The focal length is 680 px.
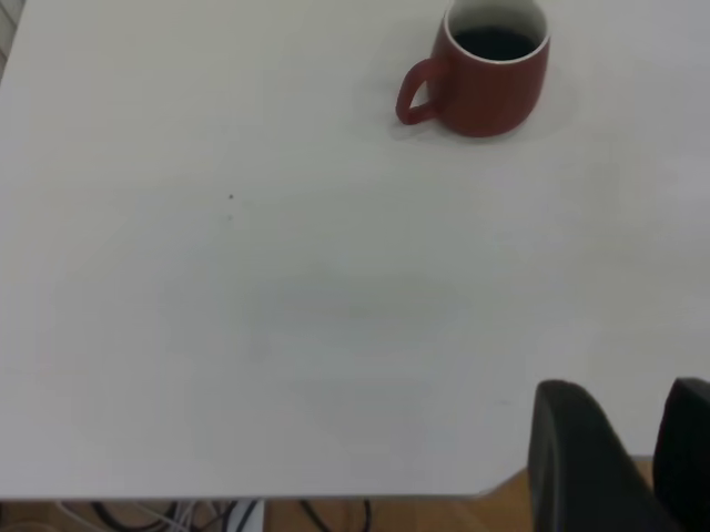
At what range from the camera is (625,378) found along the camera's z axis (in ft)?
1.575

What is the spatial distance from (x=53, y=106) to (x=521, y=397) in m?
0.460

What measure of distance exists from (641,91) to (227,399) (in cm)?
43.3

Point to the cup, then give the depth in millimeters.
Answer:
(494,83), 506 millimeters

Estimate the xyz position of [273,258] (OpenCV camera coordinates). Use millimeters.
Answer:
(-69, -12, 526)

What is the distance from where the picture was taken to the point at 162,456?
46.1 cm

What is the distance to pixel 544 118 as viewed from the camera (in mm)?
583

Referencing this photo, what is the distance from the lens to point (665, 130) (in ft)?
1.887

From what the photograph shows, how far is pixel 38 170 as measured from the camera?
1.856 ft

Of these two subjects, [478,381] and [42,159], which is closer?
[478,381]

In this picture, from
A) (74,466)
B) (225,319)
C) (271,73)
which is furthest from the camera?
(271,73)

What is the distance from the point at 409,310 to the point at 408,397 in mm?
66

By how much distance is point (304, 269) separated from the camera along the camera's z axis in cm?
52.1

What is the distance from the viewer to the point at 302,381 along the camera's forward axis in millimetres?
482

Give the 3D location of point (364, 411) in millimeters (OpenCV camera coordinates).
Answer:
(1, 96, 472)

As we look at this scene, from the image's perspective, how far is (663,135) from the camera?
573mm

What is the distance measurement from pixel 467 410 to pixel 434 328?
0.210 feet

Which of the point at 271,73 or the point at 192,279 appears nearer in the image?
the point at 192,279
